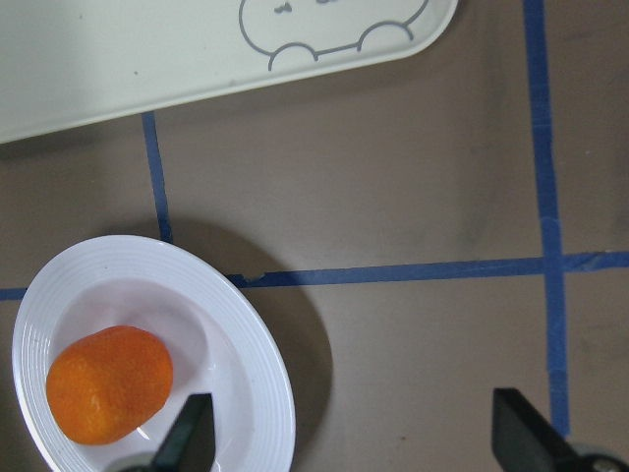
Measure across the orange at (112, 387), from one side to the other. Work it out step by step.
Actual size ≈ 6.6 cm
Opposite edges: (83, 338), (136, 427)
Size in pixels = √((136 − 83)² + (427 − 338)²) = 104 px
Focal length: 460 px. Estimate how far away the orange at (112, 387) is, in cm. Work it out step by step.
Distance from the camera = focal length × actual size / size in pixels = 460 × 6.6 / 104 = 29.2 cm
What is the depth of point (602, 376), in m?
0.26
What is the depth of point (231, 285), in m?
0.28
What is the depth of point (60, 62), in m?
0.32
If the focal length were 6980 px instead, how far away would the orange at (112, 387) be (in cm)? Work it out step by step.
Distance from the camera = focal length × actual size / size in pixels = 6980 × 6.6 / 104 = 443.0 cm
